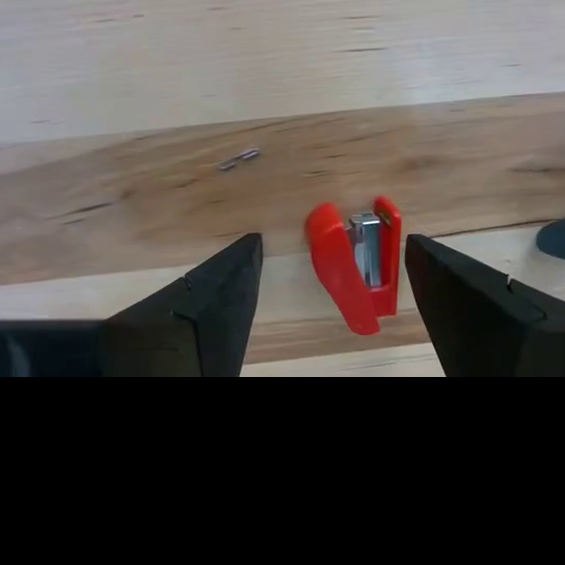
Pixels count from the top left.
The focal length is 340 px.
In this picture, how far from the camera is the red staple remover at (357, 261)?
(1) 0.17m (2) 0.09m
2
